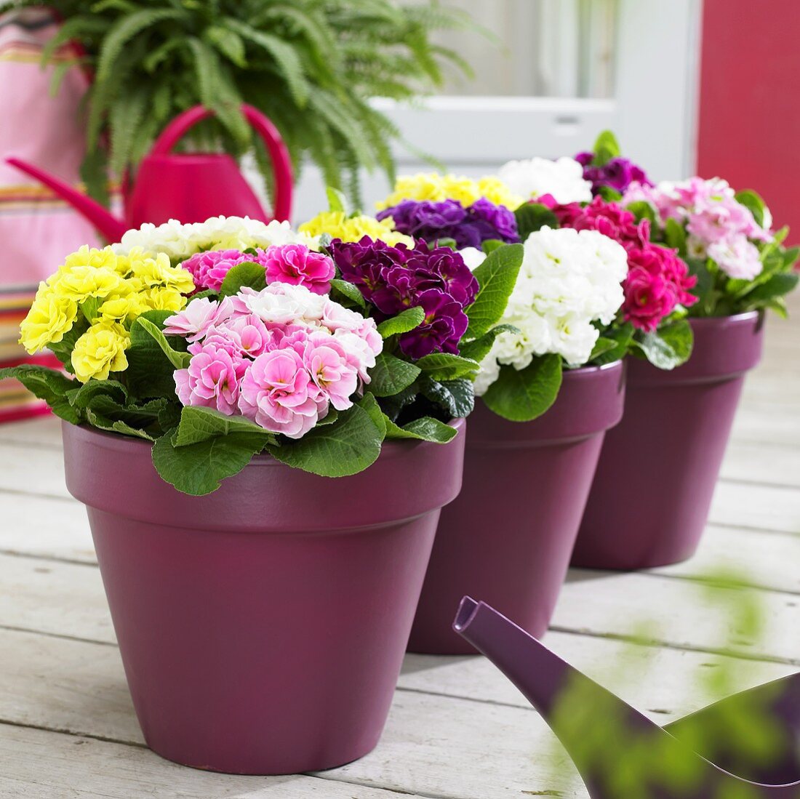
The real-world width of the glossy purple planter located at (262, 596) is close to 20.1 centimetres.
The overall length of the pink watering can located at (183, 182) works out to 32.2 centimetres.
Physically, the primula flower cluster located at (274, 356) is about 12.9 centimetres in length.
Judging from the image, the purple plastic pot rim located at (267, 460) is about 24.5 centimetres long.
